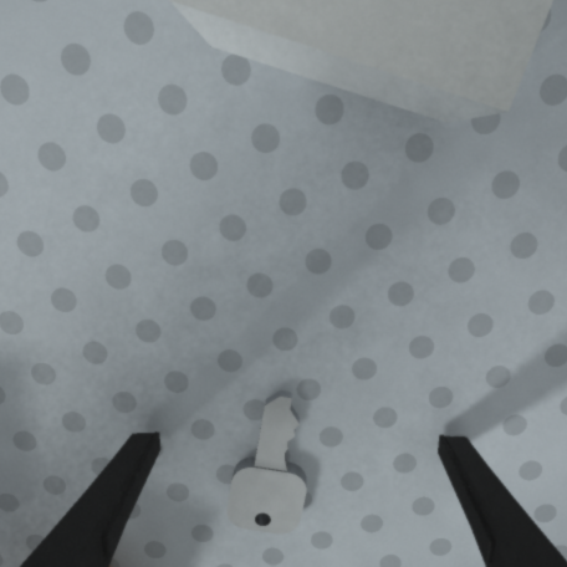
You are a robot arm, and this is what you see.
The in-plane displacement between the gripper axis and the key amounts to 0.3 in left and 0.3 in down.
